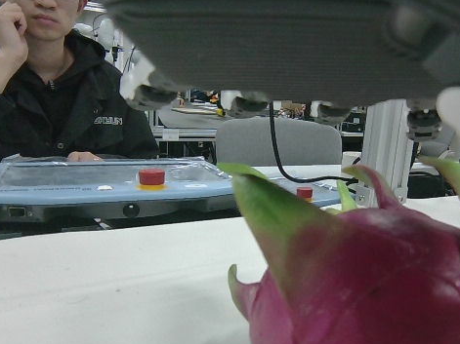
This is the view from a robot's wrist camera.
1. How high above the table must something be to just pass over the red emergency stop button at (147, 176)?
Its top is 4 cm up.
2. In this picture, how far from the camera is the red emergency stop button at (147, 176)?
50 cm, roughly.
